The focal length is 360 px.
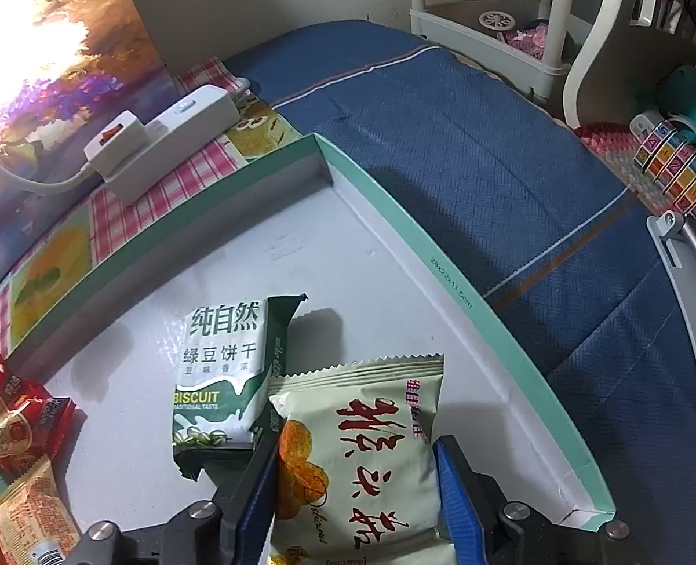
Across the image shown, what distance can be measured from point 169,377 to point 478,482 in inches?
5.86

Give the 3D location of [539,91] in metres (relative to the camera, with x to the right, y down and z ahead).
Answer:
(0.195, -0.211, 0.297)

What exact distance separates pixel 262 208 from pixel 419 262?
9.8 cm

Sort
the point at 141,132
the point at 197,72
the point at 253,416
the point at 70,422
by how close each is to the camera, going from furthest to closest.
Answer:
the point at 197,72, the point at 141,132, the point at 70,422, the point at 253,416

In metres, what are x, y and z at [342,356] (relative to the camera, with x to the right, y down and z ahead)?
(-0.003, 0.032, 0.153)

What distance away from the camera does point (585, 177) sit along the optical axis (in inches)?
7.82

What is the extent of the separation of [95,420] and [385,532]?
6.59 inches

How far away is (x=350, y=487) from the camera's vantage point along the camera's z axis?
92 millimetres

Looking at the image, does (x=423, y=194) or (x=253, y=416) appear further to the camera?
(x=423, y=194)

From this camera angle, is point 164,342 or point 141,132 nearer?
point 164,342

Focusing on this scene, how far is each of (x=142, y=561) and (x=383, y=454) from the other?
75 mm

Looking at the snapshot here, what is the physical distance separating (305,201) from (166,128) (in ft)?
0.45

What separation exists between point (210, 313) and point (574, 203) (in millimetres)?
214

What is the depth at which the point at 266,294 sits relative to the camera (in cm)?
17.4

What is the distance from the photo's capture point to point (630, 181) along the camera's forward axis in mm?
205

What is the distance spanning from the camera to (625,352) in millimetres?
139

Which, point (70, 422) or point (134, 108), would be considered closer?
point (70, 422)

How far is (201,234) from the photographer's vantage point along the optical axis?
0.19m

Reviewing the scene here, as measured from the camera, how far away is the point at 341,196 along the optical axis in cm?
20.0

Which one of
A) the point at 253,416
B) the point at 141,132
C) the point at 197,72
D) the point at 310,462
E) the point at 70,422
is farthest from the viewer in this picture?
the point at 197,72

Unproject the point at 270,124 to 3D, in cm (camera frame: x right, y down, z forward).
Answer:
(-5.8, -12.3, 25.1)

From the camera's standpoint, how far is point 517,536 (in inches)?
2.23

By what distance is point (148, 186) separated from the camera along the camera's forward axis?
0.24 meters
